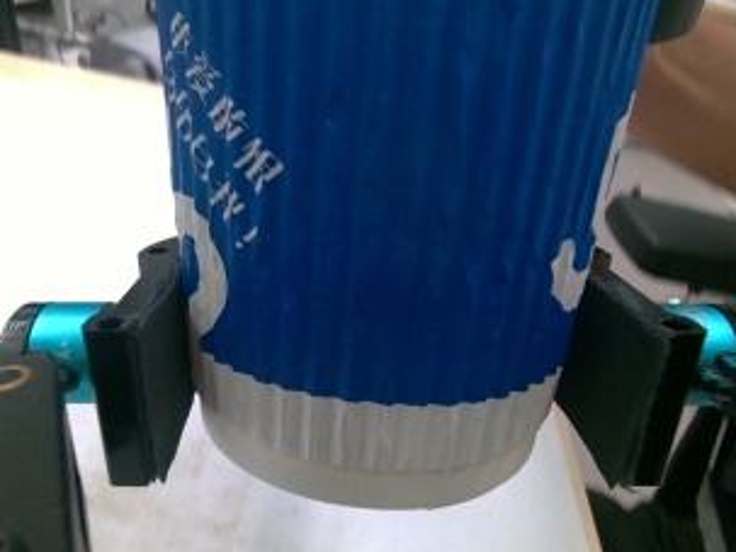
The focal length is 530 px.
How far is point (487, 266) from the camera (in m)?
0.067
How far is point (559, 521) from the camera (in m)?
0.221
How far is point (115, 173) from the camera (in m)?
0.387
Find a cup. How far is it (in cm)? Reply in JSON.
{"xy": [397, 103], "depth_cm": 5.8}
